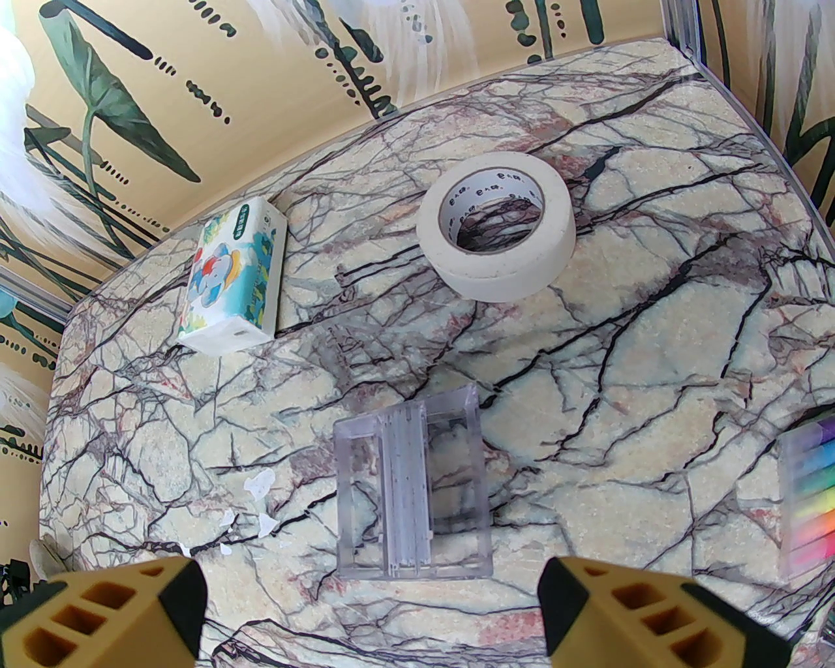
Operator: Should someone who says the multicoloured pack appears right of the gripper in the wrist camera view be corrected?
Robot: Yes.
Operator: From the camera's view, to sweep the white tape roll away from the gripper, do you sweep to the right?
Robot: Yes.
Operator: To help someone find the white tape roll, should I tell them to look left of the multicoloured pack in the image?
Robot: No.
